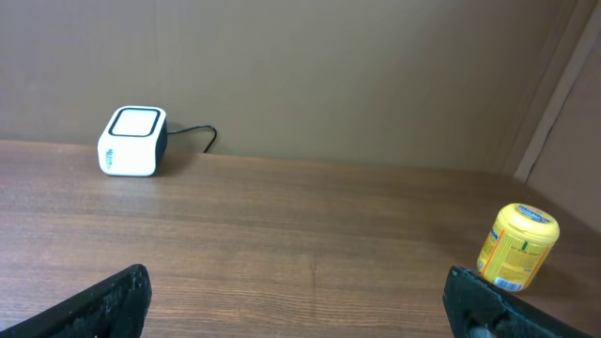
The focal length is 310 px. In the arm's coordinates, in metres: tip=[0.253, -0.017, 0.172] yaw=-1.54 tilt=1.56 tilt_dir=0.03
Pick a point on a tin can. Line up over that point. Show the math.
Tin can: at (524, 233)
Going straight down, the gripper lands: below the picture
Offset right in the picture: about 0.249 m
Offset up in the picture: about 0.188 m
Picture right, in the arm's axes = (cos(yaw), sin(yaw)) = (cos(-1.54), sin(-1.54)) = (0.031, -1.000)
Picture up, in the arm's axes = (-sin(yaw), cos(yaw)) = (1.000, 0.031)
Move = offset right * picture right + offset up * picture up = 0.249 * (0.031, -1.000) + 0.188 * (1.000, 0.031) = (0.196, -0.243) m
New position = tip + move = (0.253, -0.017) + (0.196, -0.243) = (0.449, -0.260) m
Length of the move = sqrt(0.196^2 + (-0.243)^2) = 0.312 m
Already lined up (within 0.02 m)? 0.312 >= 0.02, so no
